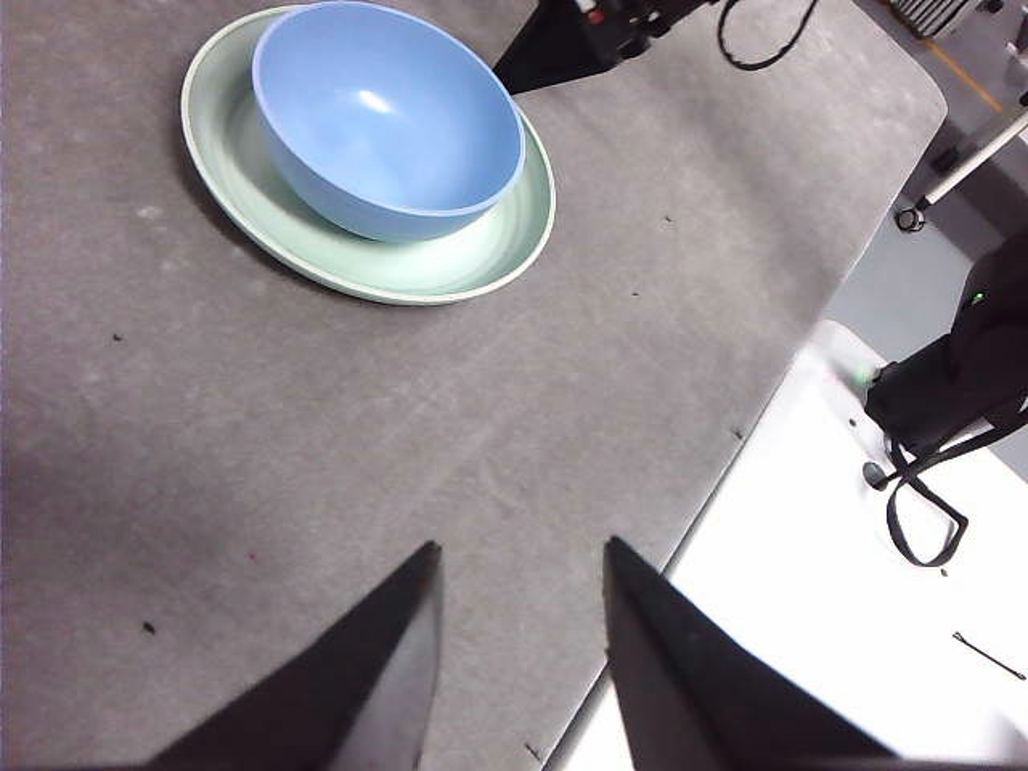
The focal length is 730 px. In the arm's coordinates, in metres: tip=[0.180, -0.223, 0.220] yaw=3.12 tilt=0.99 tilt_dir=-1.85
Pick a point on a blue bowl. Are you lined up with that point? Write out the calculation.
Blue bowl: pixel (389, 116)
Going straight down, the gripper lands at: (341, 738)
Offset right in the picture ≈ -0.023 m (measured parallel to the ground, though from here the point appears right of the landing spot)
Offset up in the picture ≈ 0.320 m
Picture right, in the arm's axes = (cos(yaw), sin(yaw)) = (cos(3.12), sin(3.12)) = (-1.000, 0.022)
Picture up, in the arm's axes = (-sin(yaw), cos(yaw)) = (-0.022, -1.000)
Move = offset right * picture right + offset up * picture up = -0.023 * (-1.000, 0.022) + 0.320 * (-0.022, -1.000) = (0.016, -0.321) m
Goal = tip + move = (0.180, -0.223) + (0.016, -0.321) = (0.196, -0.544) m
Distance to move = sqrt(0.016^2 + (-0.321)^2) = 0.321 m
Lined up (within 0.02 m)? 0.321 >= 0.02, so no
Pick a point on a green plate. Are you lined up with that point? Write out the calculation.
Green plate: pixel (468, 267)
Going straight down, the gripper lands at: (341, 738)
Offset right in the picture ≈ 0.033 m
Offset up in the picture ≈ 0.235 m
Picture right, in the arm's axes = (cos(yaw), sin(yaw)) = (cos(3.12), sin(3.12)) = (-1.000, 0.022)
Picture up, in the arm's axes = (-sin(yaw), cos(yaw)) = (-0.022, -1.000)
Move = offset right * picture right + offset up * picture up = 0.033 * (-1.000, 0.022) + 0.235 * (-0.022, -1.000) = (-0.038, -0.234) m
Goal = tip + move = (0.180, -0.223) + (-0.038, -0.234) = (0.142, -0.457) m
Distance to move = sqrt((-0.038)^2 + (-0.234)^2) = 0.237 m
Lined up (within 0.02 m)? 0.237 >= 0.02, so no
